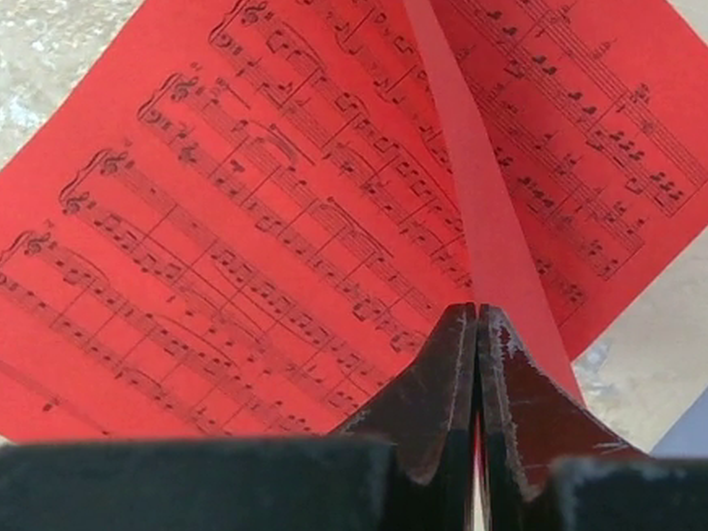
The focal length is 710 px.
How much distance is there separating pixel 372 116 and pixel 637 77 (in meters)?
0.099

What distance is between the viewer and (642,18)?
0.776 feet

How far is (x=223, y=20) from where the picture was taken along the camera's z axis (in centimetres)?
24.5

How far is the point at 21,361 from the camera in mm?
297

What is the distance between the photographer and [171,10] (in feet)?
0.802

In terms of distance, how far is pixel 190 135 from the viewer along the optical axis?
0.855ft

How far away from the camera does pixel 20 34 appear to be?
25.0 cm

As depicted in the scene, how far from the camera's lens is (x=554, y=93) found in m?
0.249

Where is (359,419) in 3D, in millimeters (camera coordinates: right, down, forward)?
(1, 19, 89)

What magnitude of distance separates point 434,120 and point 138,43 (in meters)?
0.103

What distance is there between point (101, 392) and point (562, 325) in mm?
186

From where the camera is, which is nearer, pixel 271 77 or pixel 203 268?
pixel 271 77

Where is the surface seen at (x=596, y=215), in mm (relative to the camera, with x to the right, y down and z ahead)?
(95, -20, 266)

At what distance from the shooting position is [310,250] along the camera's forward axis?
0.276 metres

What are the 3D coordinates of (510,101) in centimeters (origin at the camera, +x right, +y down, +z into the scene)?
(5.7, -6.0, 25.1)

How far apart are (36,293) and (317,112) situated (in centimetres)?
12.5

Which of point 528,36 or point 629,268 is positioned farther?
point 629,268

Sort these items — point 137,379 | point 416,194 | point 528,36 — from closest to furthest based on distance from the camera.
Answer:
point 528,36 → point 416,194 → point 137,379

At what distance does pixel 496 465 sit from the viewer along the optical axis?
67 millimetres

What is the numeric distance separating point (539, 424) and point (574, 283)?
0.208 meters

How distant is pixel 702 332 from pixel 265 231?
7.34 inches

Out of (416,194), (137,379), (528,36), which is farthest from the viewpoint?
(137,379)

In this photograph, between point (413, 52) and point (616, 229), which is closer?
point (413, 52)
